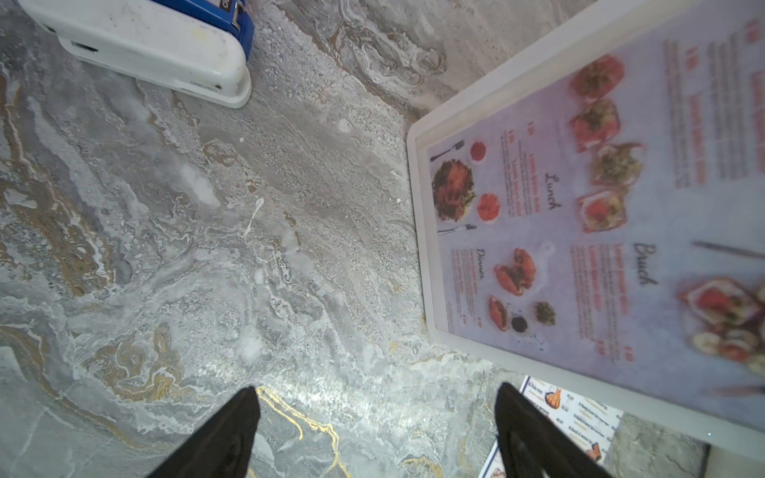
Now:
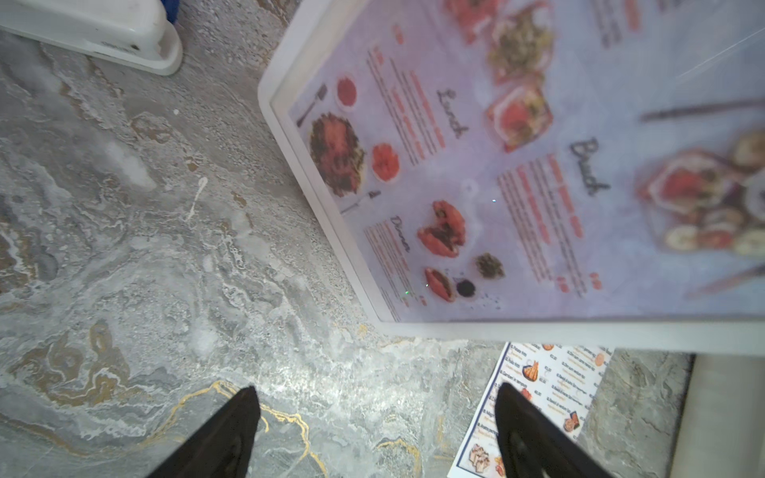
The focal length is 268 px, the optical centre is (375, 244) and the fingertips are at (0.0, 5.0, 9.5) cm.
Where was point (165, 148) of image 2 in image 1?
[230, 171]
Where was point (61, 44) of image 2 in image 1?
[153, 81]
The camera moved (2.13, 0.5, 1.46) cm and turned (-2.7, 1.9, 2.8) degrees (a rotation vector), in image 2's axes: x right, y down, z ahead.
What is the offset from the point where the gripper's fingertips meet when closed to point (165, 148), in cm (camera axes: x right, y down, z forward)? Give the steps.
Same point in image 1: (230, 171)
Lens distortion: small
Corrected for the turn = (230, 171) rotated by (2.7, -1.9, -2.8) degrees = (212, 163)
Shift in x = 212 - 165 = 47 px
Pixels from centre = 212 - 375 = -163 px
Depth = (focal length · move right - pixels from centre · move ahead) / shift = (268 · 2.13 - (-163) · 1.46) / 47 = (570.84 - (-237.98)) / 47 = 808.82 / 47 = 17.2 cm
Right of the camera ≈ -13.5 cm
Down from the camera ≈ -5.8 cm
From the fingertips = (right, down, depth) - fingertips = (-13.5, -5.8, 17.2) - (0.0, 5.0, 9.5) = (-13.5, -10.8, 7.7) cm
If I closed now, would that point be between the fingertips? no
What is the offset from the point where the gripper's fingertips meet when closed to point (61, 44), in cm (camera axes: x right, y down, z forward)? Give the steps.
Same point in image 1: (153, 81)
Lens distortion: small
Corrected for the turn = (153, 81) rotated by (2.7, -1.9, -2.8) degrees = (122, 70)
Shift in x = 122 - 61 = 61 px
Pixels from centre = 122 - 375 = -253 px
Depth = (focal length · move right - pixels from centre · move ahead) / shift = (268 · 2.13 - (-253) · 1.46) / 61 = (570.84 - (-369.38)) / 61 = 940.22 / 61 = 15.4 cm
Right of the camera ≈ -18.0 cm
Down from the camera ≈ -10.8 cm
From the fingertips = (right, down, depth) - fingertips = (-18.0, -10.8, 15.4) - (0.0, 5.0, 9.5) = (-18.0, -15.8, 5.9) cm
If I closed now, would that point be between the fingertips? no
